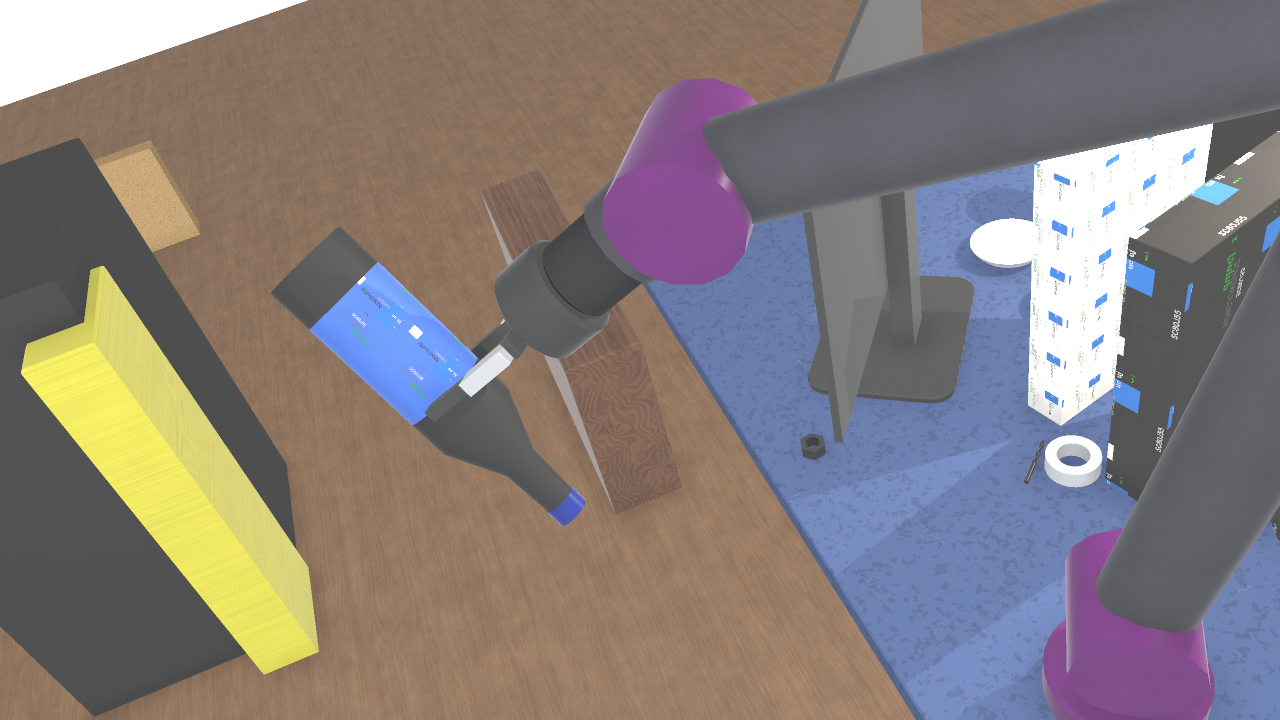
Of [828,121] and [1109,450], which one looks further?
[1109,450]

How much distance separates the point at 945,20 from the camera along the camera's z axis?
11.259 feet

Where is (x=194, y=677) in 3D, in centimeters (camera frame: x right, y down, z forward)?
(-87.3, 62.2, 211.0)

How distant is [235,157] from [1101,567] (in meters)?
3.573

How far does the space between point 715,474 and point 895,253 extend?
108.4 centimetres

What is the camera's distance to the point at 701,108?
0.726 metres

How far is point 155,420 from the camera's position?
169.1 centimetres

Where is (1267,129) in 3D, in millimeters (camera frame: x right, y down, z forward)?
(932, -342, 1600)

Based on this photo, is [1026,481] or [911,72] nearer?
[911,72]

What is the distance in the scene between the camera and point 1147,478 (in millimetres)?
1031

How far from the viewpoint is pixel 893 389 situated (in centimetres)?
123.3

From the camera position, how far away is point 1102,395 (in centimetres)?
117.2

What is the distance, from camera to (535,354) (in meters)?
2.626

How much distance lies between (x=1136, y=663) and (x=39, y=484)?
5.399 ft

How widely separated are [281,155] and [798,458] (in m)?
3.030

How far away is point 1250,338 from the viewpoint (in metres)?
0.628

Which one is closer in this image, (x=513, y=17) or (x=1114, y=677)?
(x=1114, y=677)
